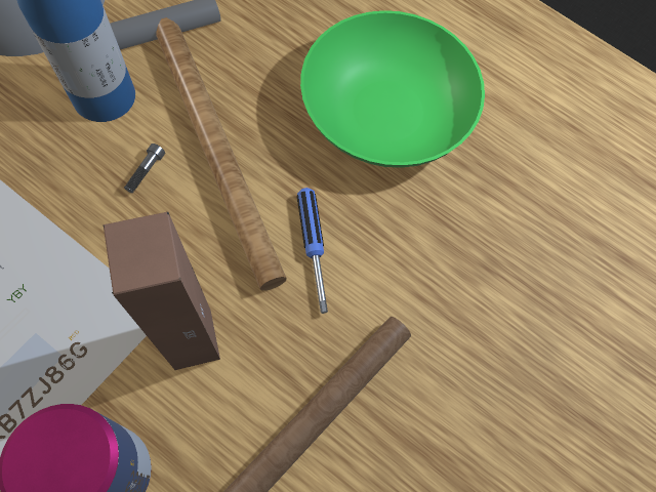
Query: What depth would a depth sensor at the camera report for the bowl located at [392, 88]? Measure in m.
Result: 0.686 m
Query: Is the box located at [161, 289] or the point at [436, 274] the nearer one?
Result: the box located at [161, 289]
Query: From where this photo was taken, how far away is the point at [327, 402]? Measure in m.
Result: 0.542 m
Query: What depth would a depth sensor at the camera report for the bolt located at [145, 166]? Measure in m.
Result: 0.633 m
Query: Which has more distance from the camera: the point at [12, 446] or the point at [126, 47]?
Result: the point at [126, 47]
